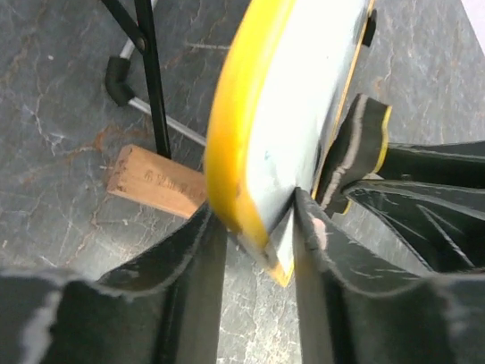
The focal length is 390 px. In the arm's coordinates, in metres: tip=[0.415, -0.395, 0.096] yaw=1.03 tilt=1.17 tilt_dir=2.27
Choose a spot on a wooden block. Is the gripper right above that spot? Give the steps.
Wooden block: at (150, 180)
Spot straight below the gripper: (176, 204)
Offset right in the picture ≈ -0.015 m
Offset up in the picture ≈ 0.012 m
Picture right, in the arm's axes = (cos(yaw), sin(yaw)) = (cos(1.03), sin(1.03)) = (0.515, 0.857)
Picture up, in the arm's axes = (-sin(yaw), cos(yaw)) = (-0.857, 0.515)
Move = offset right * picture right + offset up * picture up = -0.015 * (0.515, 0.857) + 0.012 * (-0.857, 0.515) = (-0.018, -0.007) m
New position = tip + move = (0.415, -0.395) + (-0.018, -0.007) = (0.397, -0.402) m
Length of the move = sqrt((-0.018)^2 + (-0.007)^2) = 0.019 m
Lined up (within 0.02 m)? 0.019 < 0.02, so yes
